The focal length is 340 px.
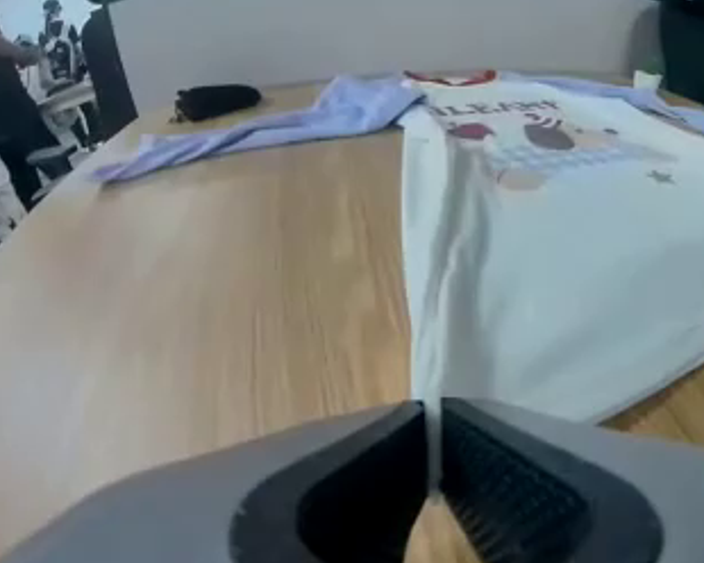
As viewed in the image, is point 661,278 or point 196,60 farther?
point 196,60

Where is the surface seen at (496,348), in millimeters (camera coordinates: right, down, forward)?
(64, 32, 147)

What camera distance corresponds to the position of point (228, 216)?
269mm

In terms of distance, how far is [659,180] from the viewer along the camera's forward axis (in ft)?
0.738

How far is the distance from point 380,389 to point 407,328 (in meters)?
0.035

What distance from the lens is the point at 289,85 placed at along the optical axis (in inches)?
25.14

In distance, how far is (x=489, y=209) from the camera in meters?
0.216

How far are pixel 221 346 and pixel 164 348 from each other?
0.110 feet

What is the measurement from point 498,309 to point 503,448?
93 mm

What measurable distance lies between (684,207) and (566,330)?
18.9 centimetres

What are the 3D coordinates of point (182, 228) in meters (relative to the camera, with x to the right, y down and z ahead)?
(-0.135, -0.039, 0.265)

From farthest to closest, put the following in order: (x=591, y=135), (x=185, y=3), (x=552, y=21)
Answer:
1. (x=552, y=21)
2. (x=185, y=3)
3. (x=591, y=135)

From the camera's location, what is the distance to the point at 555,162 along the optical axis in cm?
26.6

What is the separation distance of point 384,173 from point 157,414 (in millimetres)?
242

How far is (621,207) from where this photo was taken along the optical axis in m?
0.205

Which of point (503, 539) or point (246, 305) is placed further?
point (246, 305)

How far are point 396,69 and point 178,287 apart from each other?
683mm

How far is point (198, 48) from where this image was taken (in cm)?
59.2

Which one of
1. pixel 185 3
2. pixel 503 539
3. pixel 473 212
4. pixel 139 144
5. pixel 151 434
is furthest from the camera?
pixel 185 3

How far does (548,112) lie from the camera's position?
37.6 centimetres

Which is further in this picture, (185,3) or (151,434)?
(185,3)

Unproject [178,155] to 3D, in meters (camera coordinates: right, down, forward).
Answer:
(-0.203, -0.137, 0.367)

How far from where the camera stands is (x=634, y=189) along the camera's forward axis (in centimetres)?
22.0
